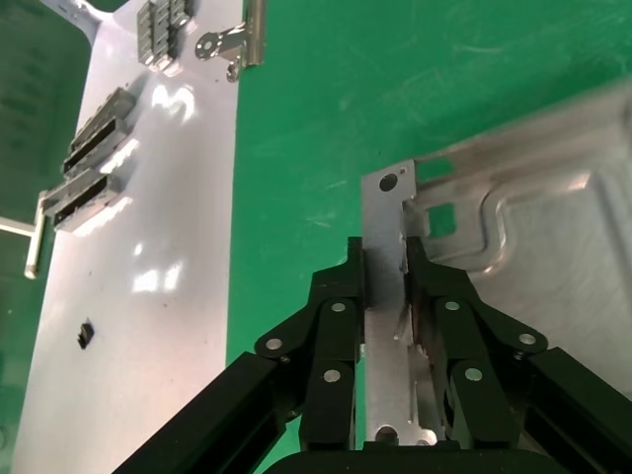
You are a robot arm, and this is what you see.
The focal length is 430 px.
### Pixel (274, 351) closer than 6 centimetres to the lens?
No

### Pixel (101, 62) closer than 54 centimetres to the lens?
No

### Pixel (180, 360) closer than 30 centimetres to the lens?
No

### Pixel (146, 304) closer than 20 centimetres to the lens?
No

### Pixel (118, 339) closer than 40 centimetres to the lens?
No

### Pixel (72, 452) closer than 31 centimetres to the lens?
No

